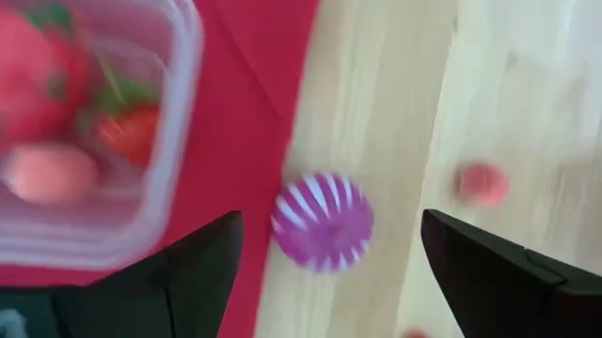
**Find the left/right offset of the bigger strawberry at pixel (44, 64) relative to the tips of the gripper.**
Left 4.5 inches

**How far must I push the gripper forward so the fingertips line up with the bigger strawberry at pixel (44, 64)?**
1.3 inches

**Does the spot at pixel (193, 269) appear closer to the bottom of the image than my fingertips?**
Yes

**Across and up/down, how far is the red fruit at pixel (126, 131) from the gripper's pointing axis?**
Left 3.6 inches; up 0.9 inches

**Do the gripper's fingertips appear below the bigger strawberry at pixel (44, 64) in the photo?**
Yes

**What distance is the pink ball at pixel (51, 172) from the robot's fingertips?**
4.8 inches

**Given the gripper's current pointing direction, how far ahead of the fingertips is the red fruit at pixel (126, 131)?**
1.5 inches

